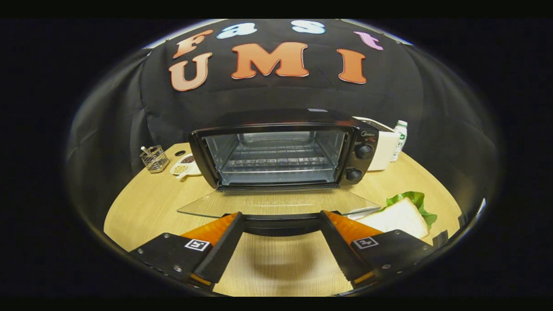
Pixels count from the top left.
Q1. i need the depth for the white box-like appliance at column 383, row 149
Use inches. Round it. Leave out the unit.
A1. 14

Q2. How far into the scene is the small white dish at column 185, row 166, counting from the camera? Use inches. Round it. Leave out the unit.
A2. 19

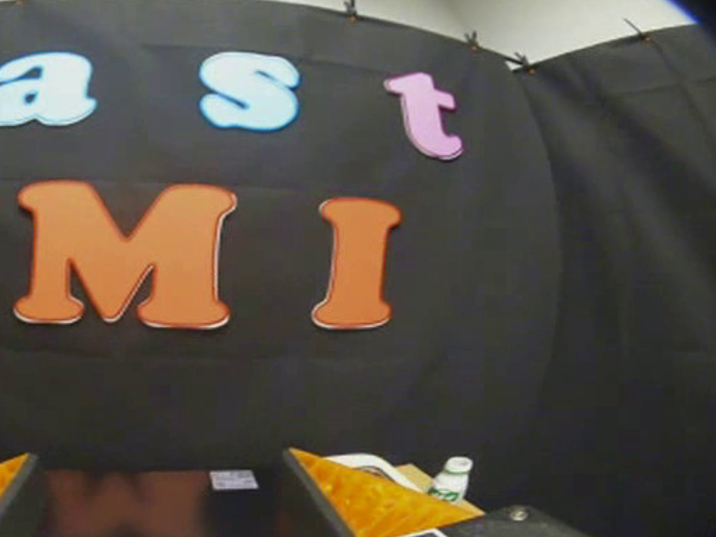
Q3. i need the depth for the small white bottle at column 450, row 477
Use inches. Round it. Leave out the unit.
A3. 27

Q4. How far into the scene is the spot at pixel column 99, row 424, counting from the camera? Use inches. Round it. Leave out the unit.
A4. 25

